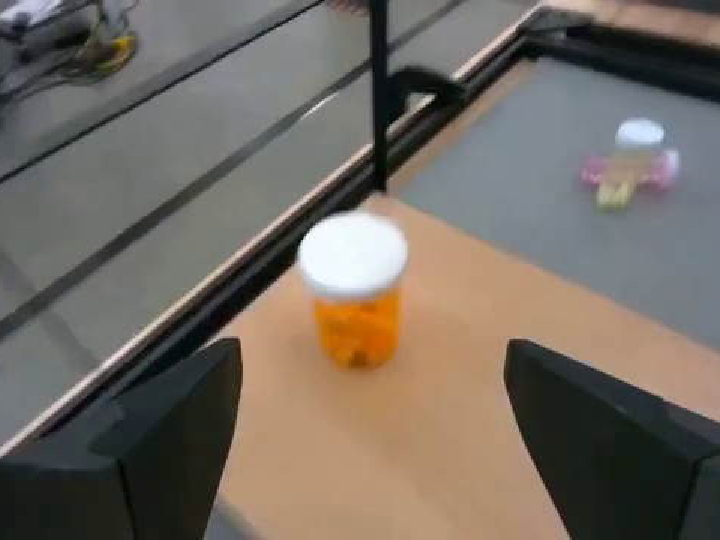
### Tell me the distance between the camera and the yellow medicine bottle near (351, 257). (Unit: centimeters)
20.1 cm

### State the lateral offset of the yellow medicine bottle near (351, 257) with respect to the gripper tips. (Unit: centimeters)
0.2 cm left

